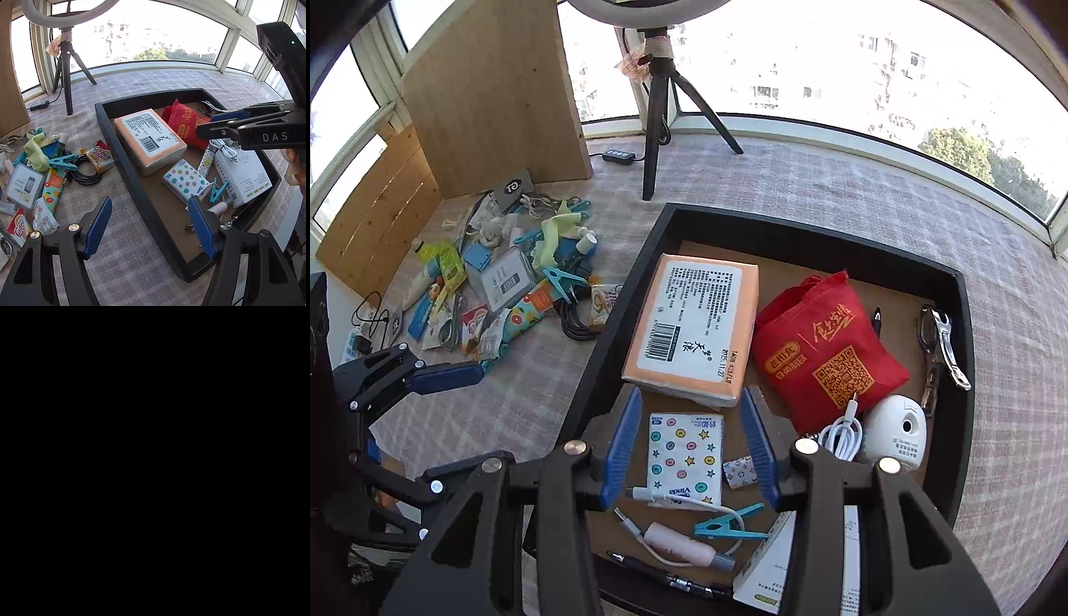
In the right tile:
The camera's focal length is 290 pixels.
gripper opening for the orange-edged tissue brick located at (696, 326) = 87 millimeters
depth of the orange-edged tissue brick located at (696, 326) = 212 millimeters
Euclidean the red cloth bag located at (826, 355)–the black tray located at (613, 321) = 165 millimeters
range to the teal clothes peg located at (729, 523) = 177 millimeters
